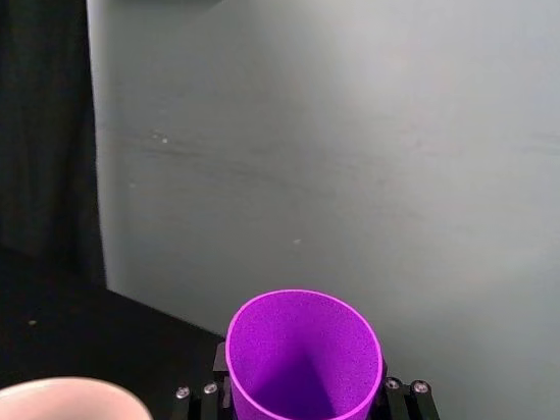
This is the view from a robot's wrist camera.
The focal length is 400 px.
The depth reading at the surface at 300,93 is 702 mm.
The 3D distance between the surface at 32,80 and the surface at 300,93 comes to 537 mm.
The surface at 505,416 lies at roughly 664 mm from the camera.
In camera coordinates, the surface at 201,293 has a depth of 876 mm.
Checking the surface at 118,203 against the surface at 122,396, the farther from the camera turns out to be the surface at 118,203.
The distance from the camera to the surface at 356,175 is 687 mm.
